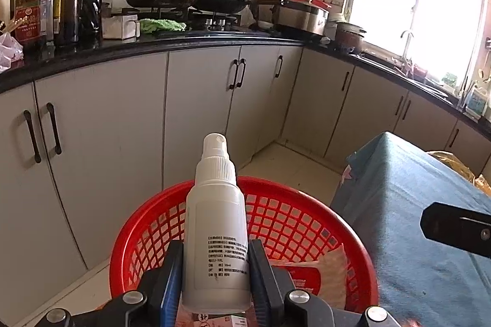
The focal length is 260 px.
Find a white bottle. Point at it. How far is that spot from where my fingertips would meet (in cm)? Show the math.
Where the fingertips would meet: at (215, 247), depth ~ 13.1 cm
White bottle: at (216, 283), depth ~ 9.5 cm
Ahead = object depth - fingertip depth = 9.5 - 13.1 = -3.6 cm
Right of the fingertips ~ 0.1 cm
Down from the fingertips ~ 0.5 cm
Straight-line distance = sqrt(ahead**2 + right**2 + down**2) = sqrt((-3.6)**2 + 0.1**2 + 0.5**2) = 3.6 cm
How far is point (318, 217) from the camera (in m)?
0.239
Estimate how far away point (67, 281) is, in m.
0.746
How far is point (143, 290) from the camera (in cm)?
8.6
